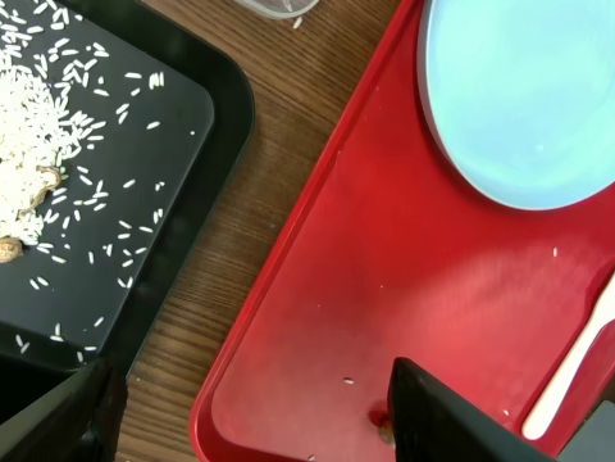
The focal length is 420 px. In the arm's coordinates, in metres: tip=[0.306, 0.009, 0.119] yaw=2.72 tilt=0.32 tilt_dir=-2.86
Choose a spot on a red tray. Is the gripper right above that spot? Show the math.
Red tray: at (414, 271)
Where the gripper would land: (200, 250)
Gap right in the picture ≈ 0.137 m
Gap up in the picture ≈ -0.031 m
Picture right, in the arm's axes = (cos(yaw), sin(yaw)) = (cos(2.72), sin(2.72)) = (-0.912, 0.409)
Picture up, in the arm's axes = (-sin(yaw), cos(yaw)) = (-0.409, -0.912)
Move = gap right × picture right + gap up × picture up = 0.137 × (-0.912, 0.409) + (-0.031) × (-0.409, -0.912) = (-0.112, 0.084) m
Target = tip + move = (0.306, 0.009) + (-0.112, 0.084) = (0.194, 0.093) m
Distance to move = √((-0.112)² + 0.084²) = 0.140 m
Lined up (within 0.02 m)? 0.140 ≥ 0.02, so no
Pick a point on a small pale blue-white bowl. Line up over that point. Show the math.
Small pale blue-white bowl: at (542, 69)
Where the gripper would land: (200, 250)
Gap right in the picture ≈ 0.204 m
Gap up in the picture ≈ 0.090 m
Picture right, in the arm's axes = (cos(yaw), sin(yaw)) = (cos(2.72), sin(2.72)) = (-0.912, 0.409)
Picture up, in the arm's axes = (-sin(yaw), cos(yaw)) = (-0.409, -0.912)
Move = gap right × picture right + gap up × picture up = 0.204 × (-0.912, 0.409) + 0.090 × (-0.409, -0.912) = (-0.223, 0.001) m
Target = tip + move = (0.306, 0.009) + (-0.223, 0.001) = (0.083, 0.010) m
Distance to move = √((-0.223)² + 0.001²) = 0.223 m
Already lined up (within 0.02 m)? 0.223 ≥ 0.02, so no
